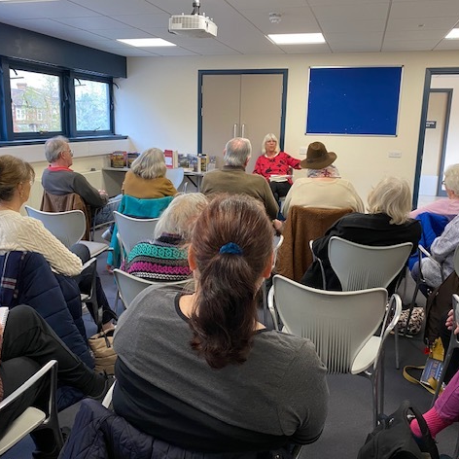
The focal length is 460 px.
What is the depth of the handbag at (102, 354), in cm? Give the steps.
Edges: (107, 329), (110, 375)
True size ≈ 24.5 cm
Apparent size = √((110 - 107)² + (375 - 329)²) = 46 px
Distance from the camera = focal length · true size / apparent size = 460 · 24.5 / 46 = 245.0 cm
